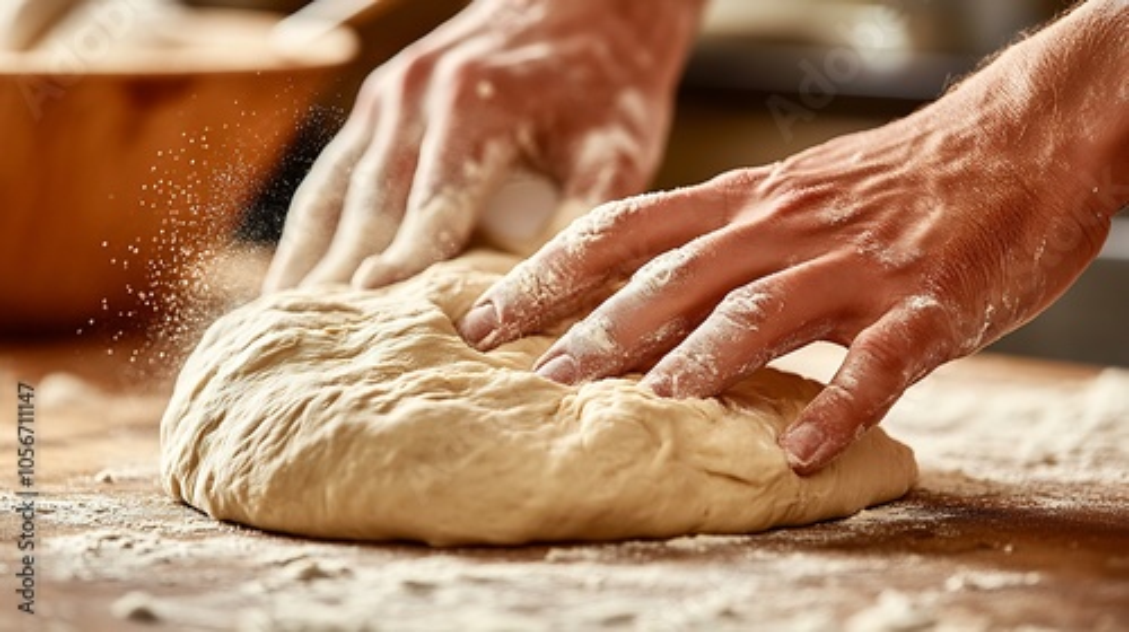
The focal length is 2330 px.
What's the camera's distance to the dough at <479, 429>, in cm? 73.8 cm
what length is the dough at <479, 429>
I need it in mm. 240 mm
